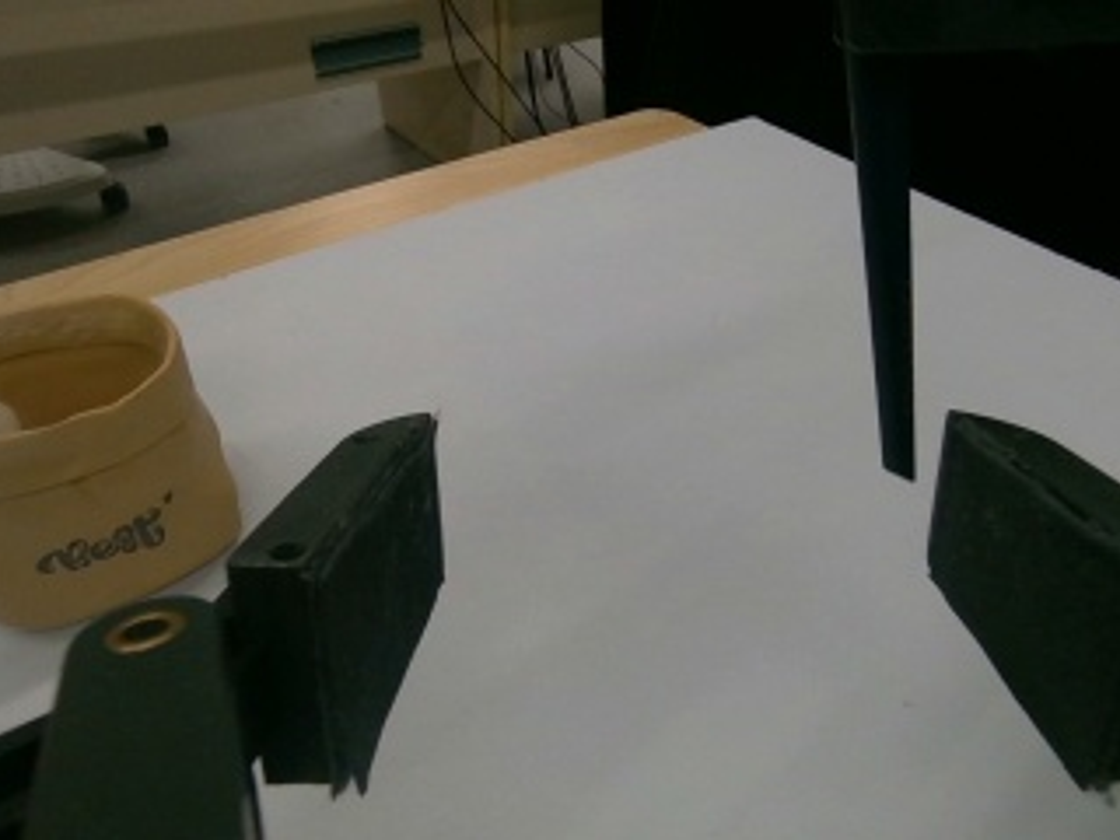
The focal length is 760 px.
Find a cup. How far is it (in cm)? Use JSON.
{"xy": [75, 463], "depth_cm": 20.5}
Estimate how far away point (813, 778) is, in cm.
21.3
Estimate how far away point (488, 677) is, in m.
0.233
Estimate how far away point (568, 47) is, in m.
1.935
